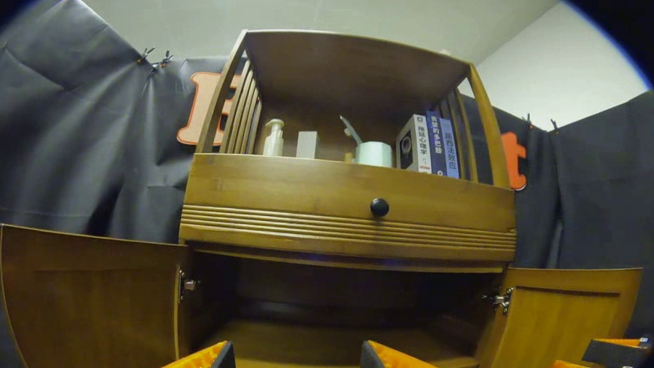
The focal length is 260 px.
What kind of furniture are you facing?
You are facing a wooden cabinet with an open shelf on top.
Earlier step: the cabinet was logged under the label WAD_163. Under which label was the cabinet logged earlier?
The cabinet was logged under the label WAD_163.
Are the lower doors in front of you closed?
No, the lower doors are open.
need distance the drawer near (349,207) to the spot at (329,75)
Straight line: 49.6 centimetres.
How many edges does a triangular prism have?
A triangular prism has nine edges.
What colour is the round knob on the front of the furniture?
Black
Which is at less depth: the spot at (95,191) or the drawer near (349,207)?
The drawer near (349,207) is the nearer one.
